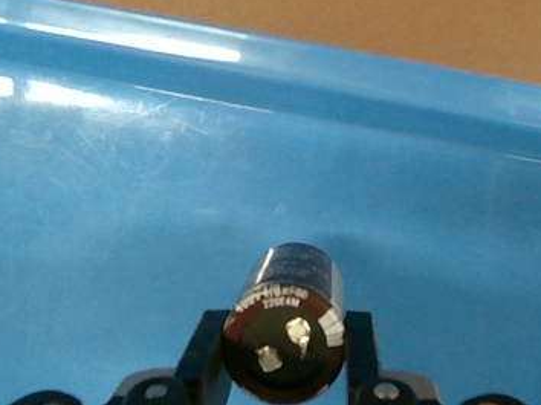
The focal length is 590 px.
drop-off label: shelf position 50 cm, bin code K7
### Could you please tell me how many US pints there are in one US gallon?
There are 8 US pints in one US gallon.

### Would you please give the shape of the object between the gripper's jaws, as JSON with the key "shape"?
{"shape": "cylinder"}

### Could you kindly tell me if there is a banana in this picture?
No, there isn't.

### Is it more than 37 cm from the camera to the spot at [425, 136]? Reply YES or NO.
NO

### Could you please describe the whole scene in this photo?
A black gripper at the bottom of the view has a dark electronic component with two metal terminals between its jaws. Behind it is a shiny, lightly scratched blue plastic surface with a raised edge. A brownish-orange surface shows beyond that edge at the top.

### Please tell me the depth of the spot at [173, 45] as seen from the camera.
About 18.9 cm from the camera.

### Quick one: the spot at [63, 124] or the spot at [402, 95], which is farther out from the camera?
My answer is the spot at [63, 124].

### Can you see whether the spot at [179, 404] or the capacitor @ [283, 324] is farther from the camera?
The capacitor @ [283, 324] is more distant.

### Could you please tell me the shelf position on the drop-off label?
50 cm

